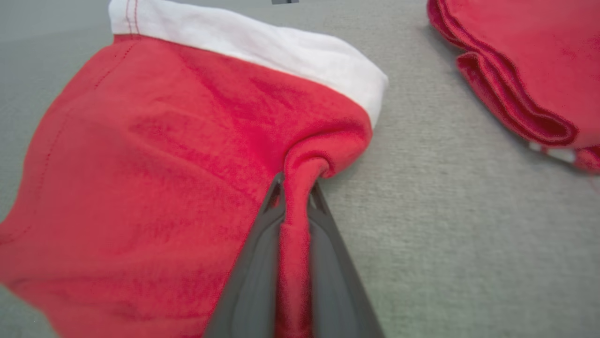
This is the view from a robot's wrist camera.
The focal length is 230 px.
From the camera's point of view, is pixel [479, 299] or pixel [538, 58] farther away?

Probably pixel [538, 58].

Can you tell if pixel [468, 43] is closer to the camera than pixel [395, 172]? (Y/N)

N

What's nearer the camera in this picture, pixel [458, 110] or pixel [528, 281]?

Pixel [528, 281] is closest.

